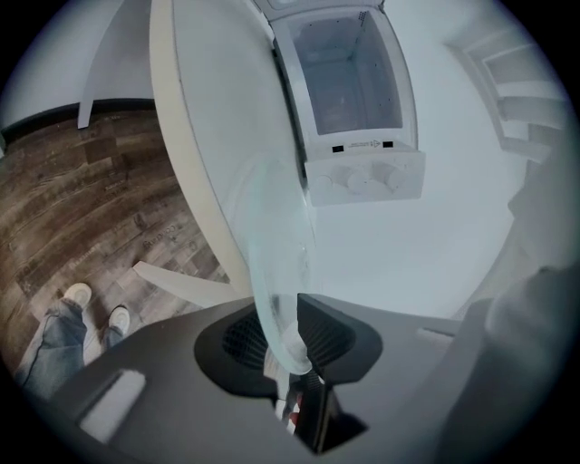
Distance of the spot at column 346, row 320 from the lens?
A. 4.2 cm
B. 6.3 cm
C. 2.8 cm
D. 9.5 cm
B
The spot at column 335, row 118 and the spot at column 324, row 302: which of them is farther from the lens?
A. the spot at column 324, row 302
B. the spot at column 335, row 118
B
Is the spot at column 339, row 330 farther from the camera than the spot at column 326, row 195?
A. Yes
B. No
B
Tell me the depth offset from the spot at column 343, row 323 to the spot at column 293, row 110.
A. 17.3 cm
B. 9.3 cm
A
